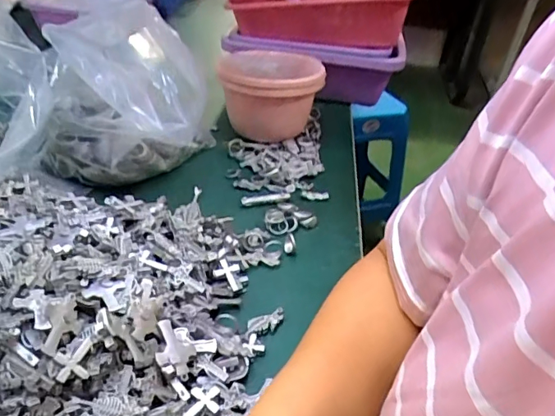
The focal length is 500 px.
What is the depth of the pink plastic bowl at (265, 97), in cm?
66.8
